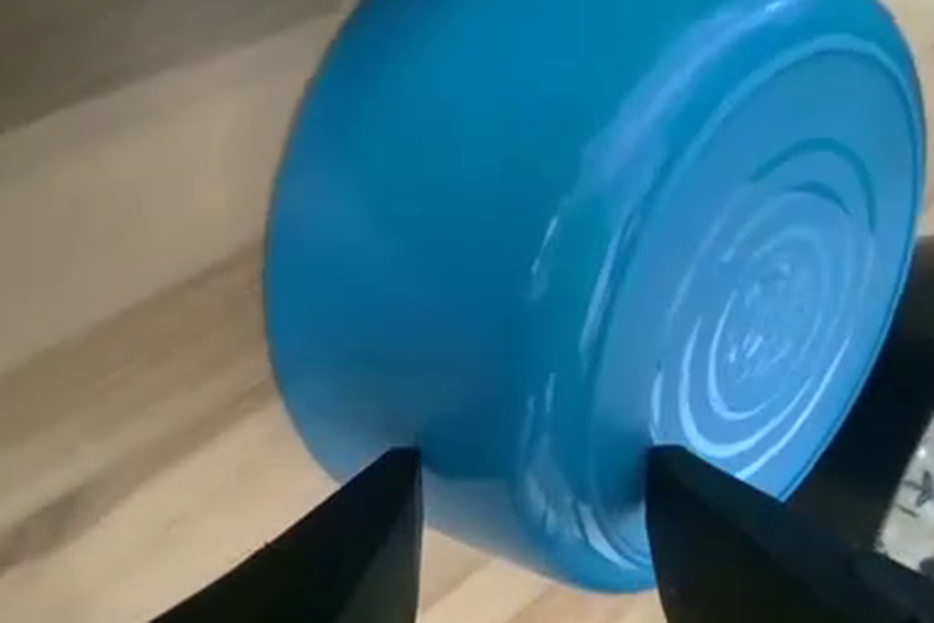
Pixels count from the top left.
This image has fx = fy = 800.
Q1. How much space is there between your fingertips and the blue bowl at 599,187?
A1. Roughly 1.7 in

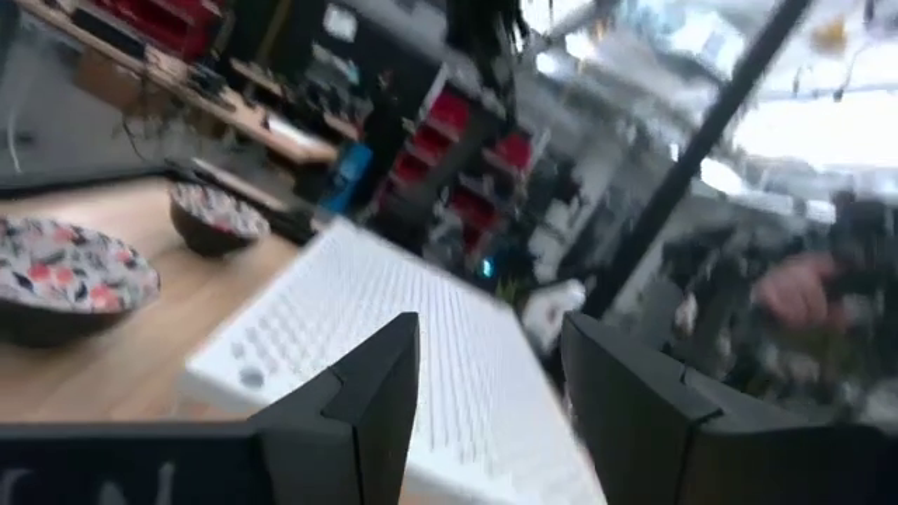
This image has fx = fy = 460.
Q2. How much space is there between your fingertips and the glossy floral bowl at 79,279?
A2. Roughly 15.1 in

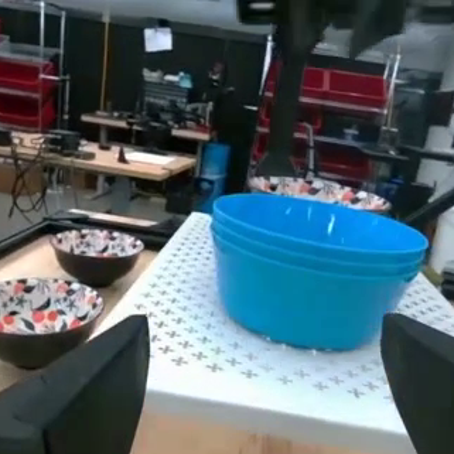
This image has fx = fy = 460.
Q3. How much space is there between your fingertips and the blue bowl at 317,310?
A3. Roughly 4.6 in

